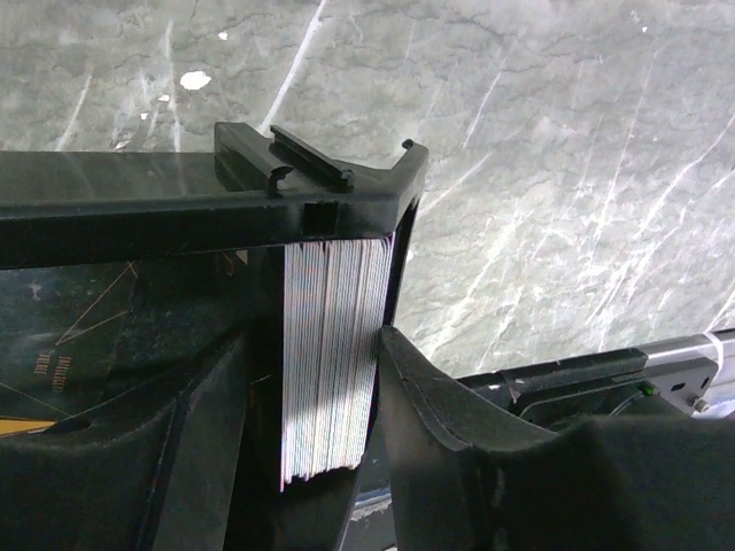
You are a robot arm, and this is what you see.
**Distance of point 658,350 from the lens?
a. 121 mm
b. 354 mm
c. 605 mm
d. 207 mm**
b.

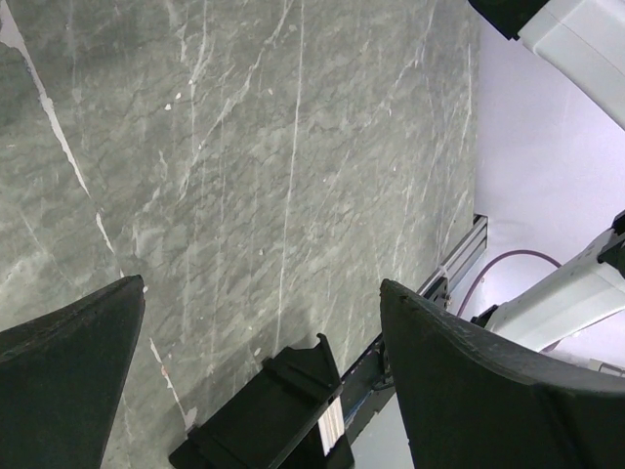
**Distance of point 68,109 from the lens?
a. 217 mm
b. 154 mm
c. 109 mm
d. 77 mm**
a.

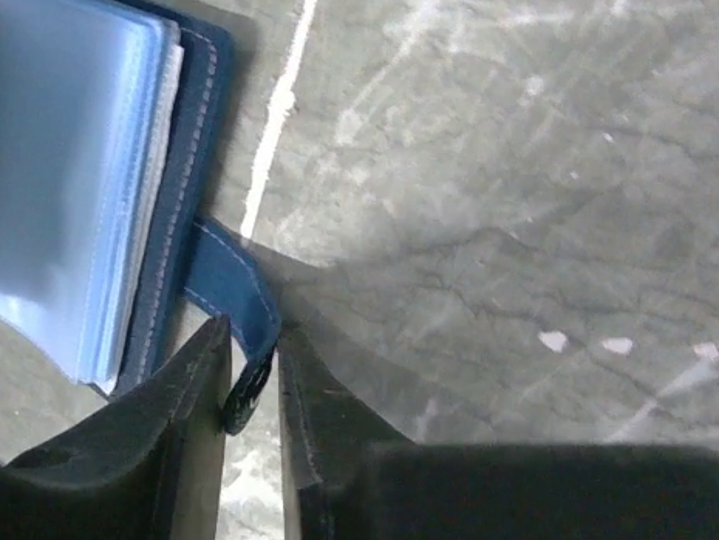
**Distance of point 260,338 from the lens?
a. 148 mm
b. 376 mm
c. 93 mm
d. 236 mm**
a.

